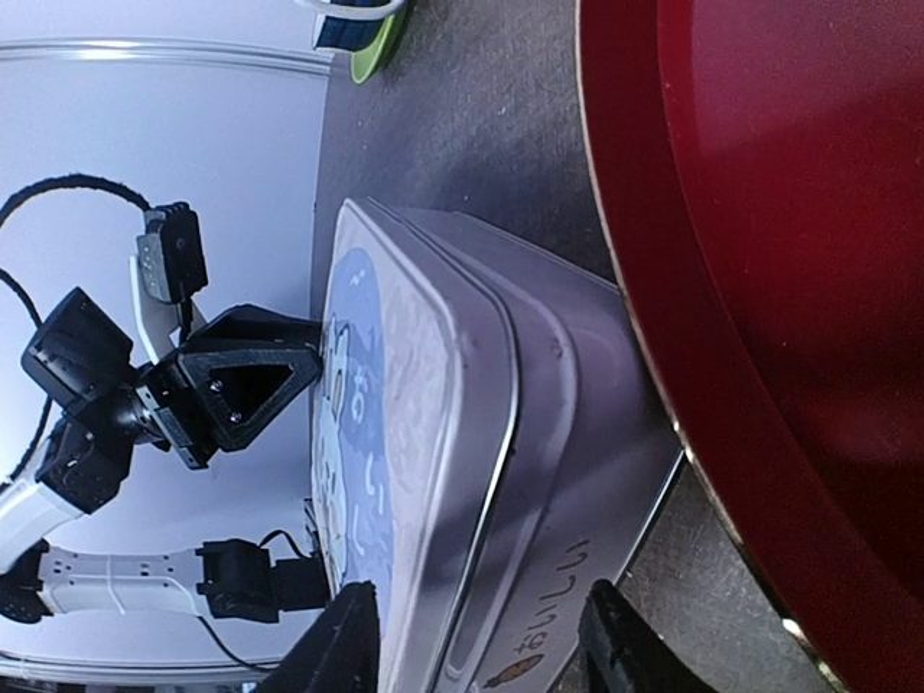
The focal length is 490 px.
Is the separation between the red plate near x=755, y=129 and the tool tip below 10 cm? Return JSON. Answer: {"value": false}
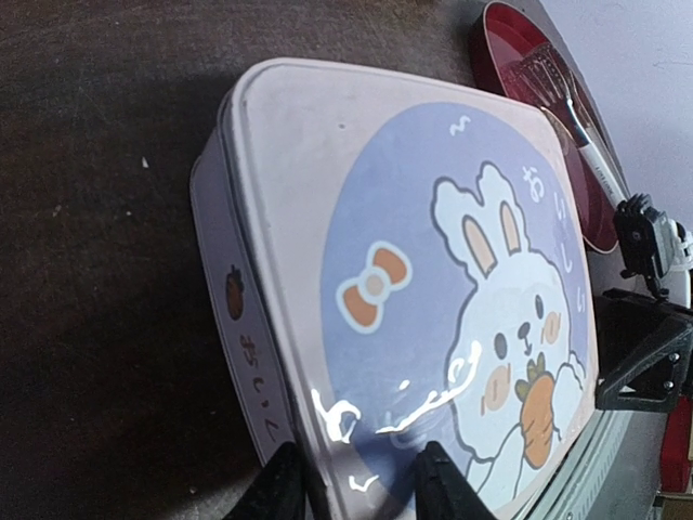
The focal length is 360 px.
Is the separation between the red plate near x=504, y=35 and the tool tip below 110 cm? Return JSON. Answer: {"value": true}
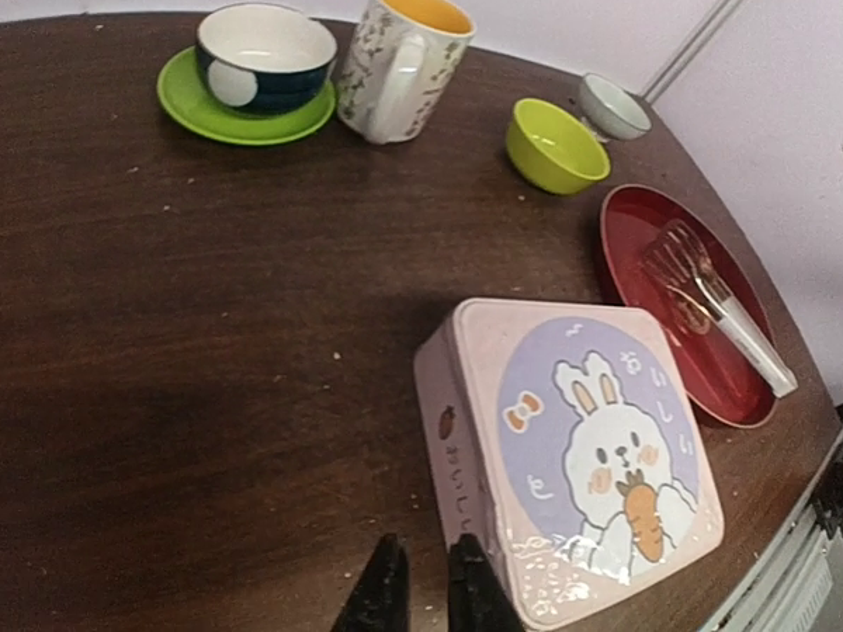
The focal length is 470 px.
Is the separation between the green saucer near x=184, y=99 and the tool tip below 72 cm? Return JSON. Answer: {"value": true}
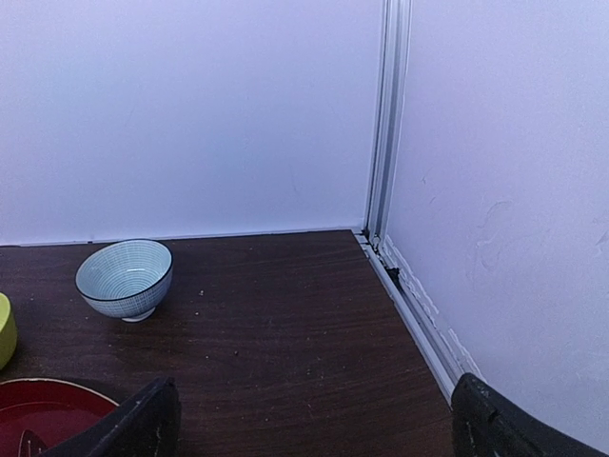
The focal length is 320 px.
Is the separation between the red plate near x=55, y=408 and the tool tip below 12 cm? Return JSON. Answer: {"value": false}
